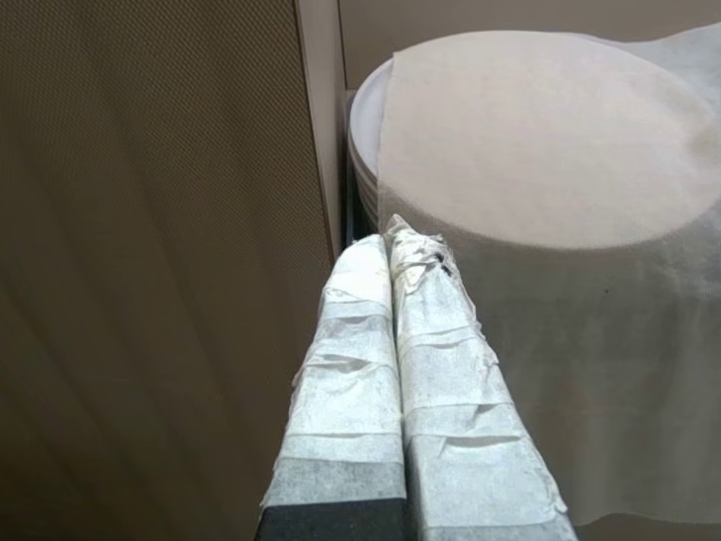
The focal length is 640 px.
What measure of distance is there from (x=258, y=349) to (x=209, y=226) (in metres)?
0.129

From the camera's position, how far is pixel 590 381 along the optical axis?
381 mm

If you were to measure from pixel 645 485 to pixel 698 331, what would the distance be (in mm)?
162

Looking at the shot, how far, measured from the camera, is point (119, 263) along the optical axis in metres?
0.449

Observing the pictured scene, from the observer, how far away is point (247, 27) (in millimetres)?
333

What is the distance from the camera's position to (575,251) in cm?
33.4

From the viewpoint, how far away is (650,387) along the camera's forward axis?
38.7cm

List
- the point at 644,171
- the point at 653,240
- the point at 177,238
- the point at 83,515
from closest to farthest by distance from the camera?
the point at 653,240
the point at 644,171
the point at 177,238
the point at 83,515

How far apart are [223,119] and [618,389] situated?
0.289 meters

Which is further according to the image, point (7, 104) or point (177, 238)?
point (177, 238)

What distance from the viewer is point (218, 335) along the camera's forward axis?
0.501 m

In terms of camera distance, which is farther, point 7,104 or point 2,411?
point 2,411

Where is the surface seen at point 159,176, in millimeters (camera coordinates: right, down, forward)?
(-129, -60, 399)

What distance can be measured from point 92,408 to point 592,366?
43.5 cm

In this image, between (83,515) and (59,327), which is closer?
(59,327)

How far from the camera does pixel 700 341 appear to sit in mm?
364

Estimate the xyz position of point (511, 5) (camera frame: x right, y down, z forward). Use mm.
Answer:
(134, -236, 571)

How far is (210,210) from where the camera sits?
41.7 centimetres

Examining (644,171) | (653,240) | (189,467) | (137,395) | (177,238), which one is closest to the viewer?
(653,240)

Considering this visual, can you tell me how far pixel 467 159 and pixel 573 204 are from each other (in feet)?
0.224

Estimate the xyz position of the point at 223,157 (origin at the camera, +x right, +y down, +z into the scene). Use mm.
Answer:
(-86, -69, 388)

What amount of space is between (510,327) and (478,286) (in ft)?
0.106

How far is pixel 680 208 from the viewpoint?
360 millimetres
